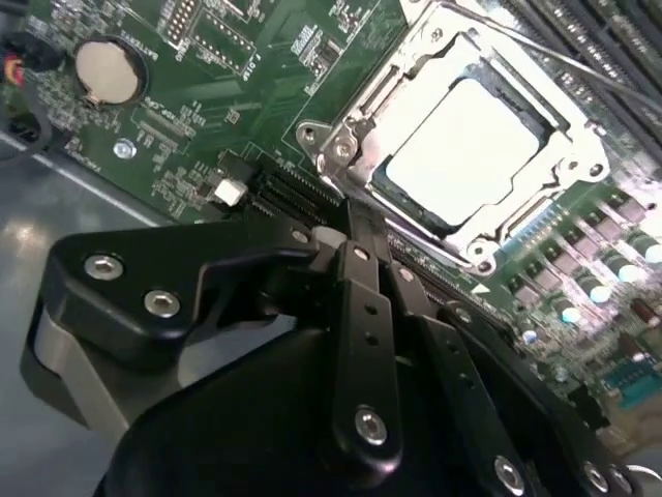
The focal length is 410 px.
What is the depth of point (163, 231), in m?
0.09
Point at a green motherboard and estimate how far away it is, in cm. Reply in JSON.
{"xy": [198, 123], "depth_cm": 15.0}
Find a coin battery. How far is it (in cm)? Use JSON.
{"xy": [110, 69], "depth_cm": 13.5}
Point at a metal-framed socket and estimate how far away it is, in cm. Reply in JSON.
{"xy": [356, 141], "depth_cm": 14.6}
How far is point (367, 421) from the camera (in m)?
0.07
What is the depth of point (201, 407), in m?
0.06
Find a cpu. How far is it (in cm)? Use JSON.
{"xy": [468, 145], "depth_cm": 14.4}
